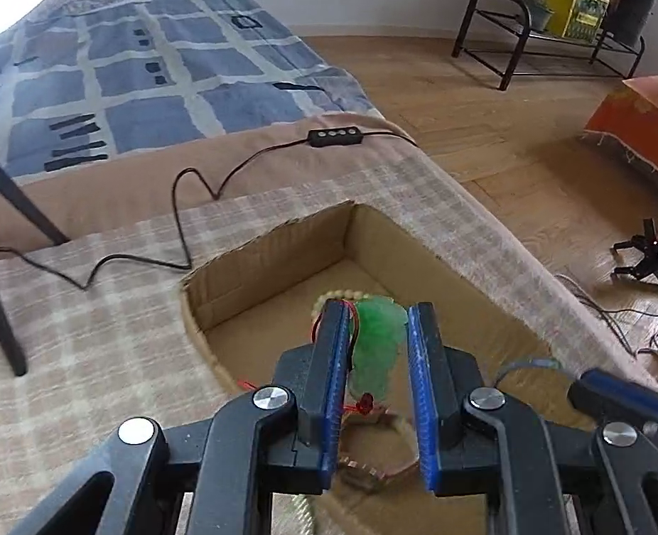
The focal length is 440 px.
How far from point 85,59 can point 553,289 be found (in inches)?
29.78

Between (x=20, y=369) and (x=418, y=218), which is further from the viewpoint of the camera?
(x=418, y=218)

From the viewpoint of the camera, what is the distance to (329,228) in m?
0.35

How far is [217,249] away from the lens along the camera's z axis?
370 mm

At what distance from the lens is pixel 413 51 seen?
166.3 centimetres

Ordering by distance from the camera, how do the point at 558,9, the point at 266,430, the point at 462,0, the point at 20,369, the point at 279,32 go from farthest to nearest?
1. the point at 462,0
2. the point at 558,9
3. the point at 279,32
4. the point at 20,369
5. the point at 266,430

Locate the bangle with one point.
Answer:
(524, 368)

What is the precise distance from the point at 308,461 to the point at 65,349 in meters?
0.28

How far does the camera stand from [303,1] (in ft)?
4.71

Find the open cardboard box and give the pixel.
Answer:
(268, 263)

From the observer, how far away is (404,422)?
281 mm

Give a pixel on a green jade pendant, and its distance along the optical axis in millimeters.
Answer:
(379,345), 124 millimeters

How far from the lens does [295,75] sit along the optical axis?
652mm

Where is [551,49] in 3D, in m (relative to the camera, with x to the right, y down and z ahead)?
(1.282, -1.243, 2.072)

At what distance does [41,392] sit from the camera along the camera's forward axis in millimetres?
254

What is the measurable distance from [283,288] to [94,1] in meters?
0.84

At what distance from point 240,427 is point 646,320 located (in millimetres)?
1085

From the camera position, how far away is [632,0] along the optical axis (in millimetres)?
1513

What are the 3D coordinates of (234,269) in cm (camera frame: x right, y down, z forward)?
(-6.6, 0.2, 30.1)
